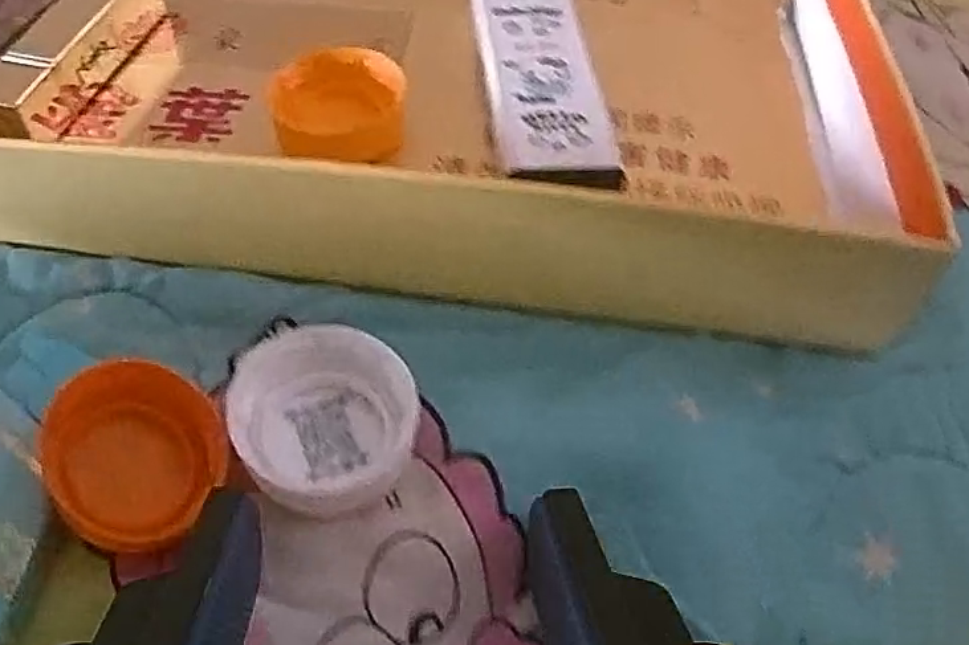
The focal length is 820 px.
A vertical partition drawn in the image halfway between the white cap near x=322, y=404 and the orange cap near x=131, y=445 splits the picture in two. Which part holds the orange cap near x=131, y=445: right or left?
A) right
B) left
B
Scanning the photo from the right edge inward, does the orange cap near x=131, y=445 show up earlier than the white cap near x=322, y=404?
A) no
B) yes
A
